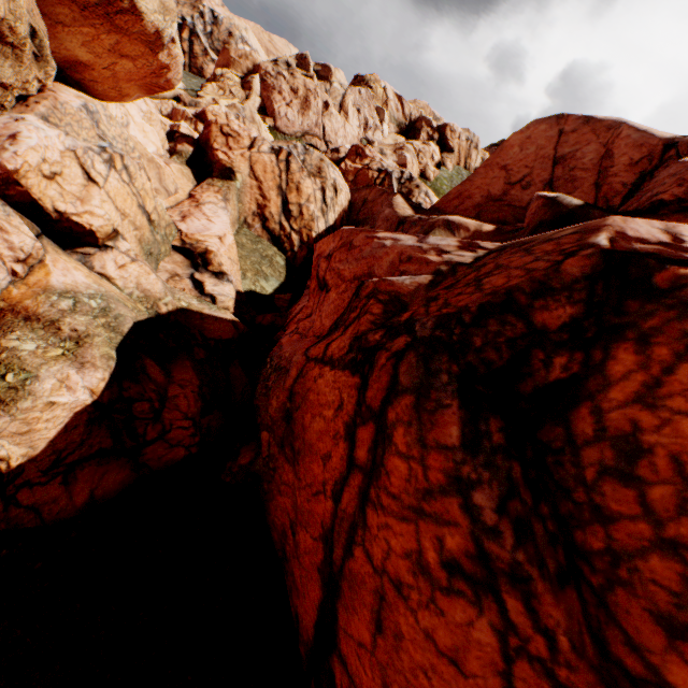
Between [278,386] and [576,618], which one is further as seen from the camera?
[278,386]

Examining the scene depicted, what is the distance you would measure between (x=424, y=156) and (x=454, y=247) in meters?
52.2

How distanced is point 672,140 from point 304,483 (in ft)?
91.9

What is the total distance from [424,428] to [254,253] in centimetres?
2046

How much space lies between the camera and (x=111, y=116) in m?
14.1

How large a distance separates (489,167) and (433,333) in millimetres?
29615

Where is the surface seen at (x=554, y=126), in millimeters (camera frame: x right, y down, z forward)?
(16600, -17195, 27172)

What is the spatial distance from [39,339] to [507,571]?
12.7m

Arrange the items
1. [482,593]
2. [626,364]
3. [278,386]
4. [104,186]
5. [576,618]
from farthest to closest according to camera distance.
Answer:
[104,186]
[278,386]
[626,364]
[482,593]
[576,618]

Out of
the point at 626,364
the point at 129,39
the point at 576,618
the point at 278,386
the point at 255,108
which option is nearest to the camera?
the point at 576,618

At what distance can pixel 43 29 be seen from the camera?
1157cm

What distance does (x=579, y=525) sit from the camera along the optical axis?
4.86 m

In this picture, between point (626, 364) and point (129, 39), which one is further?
point (129, 39)

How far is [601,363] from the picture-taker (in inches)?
208

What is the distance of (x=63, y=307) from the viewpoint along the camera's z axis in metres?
10.5

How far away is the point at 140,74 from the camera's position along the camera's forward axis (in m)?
15.0

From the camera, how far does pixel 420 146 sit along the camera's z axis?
54062 mm

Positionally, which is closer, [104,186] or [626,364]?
[626,364]

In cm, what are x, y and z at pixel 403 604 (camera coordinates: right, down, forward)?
(96, 421, 556)

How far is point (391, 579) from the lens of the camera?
5766mm

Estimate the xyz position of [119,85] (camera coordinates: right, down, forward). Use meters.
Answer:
(-9.96, -11.49, 15.29)

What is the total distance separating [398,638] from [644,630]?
11.1ft

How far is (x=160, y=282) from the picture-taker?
46.6 ft
